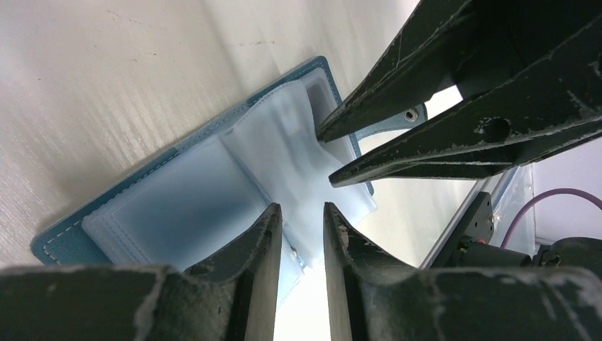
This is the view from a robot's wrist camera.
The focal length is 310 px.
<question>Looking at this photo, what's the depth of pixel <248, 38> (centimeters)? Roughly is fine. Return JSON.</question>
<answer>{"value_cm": 15}</answer>
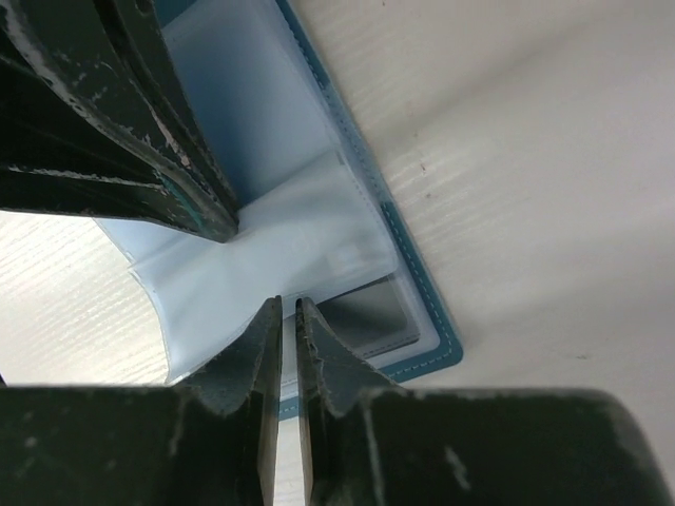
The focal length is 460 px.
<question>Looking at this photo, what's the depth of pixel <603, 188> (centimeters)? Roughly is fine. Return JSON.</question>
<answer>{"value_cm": 14}</answer>
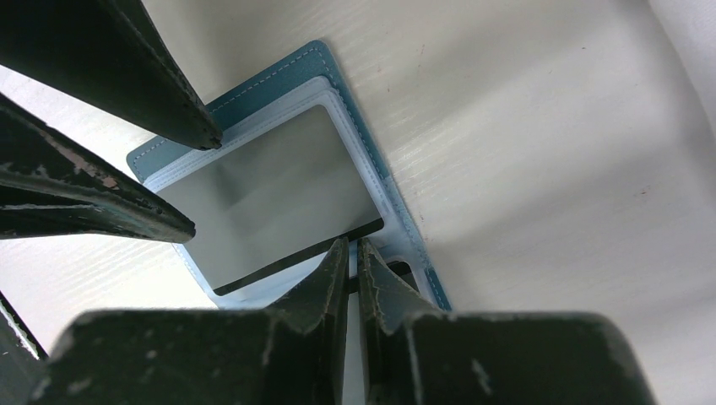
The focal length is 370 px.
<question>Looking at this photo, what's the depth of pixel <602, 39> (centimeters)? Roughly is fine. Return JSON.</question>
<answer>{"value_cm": 12}</answer>
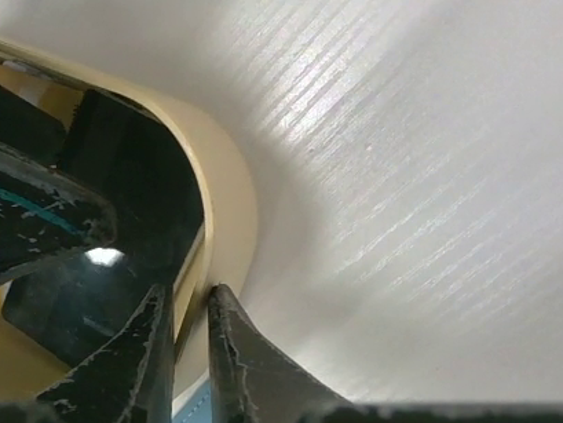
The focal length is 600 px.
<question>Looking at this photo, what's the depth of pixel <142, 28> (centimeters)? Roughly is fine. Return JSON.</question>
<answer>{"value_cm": 19}</answer>
